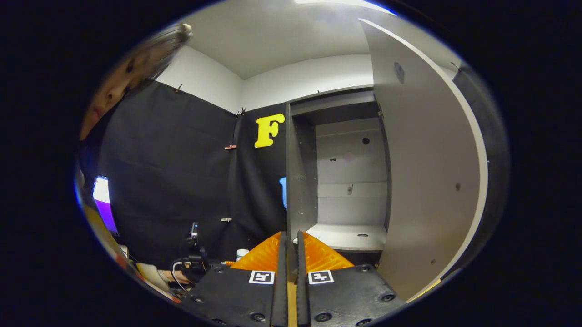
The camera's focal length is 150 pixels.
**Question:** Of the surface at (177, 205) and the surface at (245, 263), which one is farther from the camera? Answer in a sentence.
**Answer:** Of the surface at (245, 263) and the surface at (177, 205), the one sitting further away is the surface at (177, 205).

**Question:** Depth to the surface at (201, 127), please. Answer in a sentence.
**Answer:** From the viewpoint of this photo, the surface at (201, 127) is 36.0 inches away.

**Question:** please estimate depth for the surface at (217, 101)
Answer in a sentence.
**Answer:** From where the picture was taken, the surface at (217, 101) is about 48.5 inches away.

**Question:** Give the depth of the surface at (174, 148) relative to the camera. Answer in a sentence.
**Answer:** Along the camera's viewing axis, the surface at (174, 148) is 28.8 inches out.

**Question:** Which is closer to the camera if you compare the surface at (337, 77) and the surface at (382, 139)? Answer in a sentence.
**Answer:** Looking at the surface at (337, 77) and the surface at (382, 139), what sits nearer the lens is the surface at (382, 139).

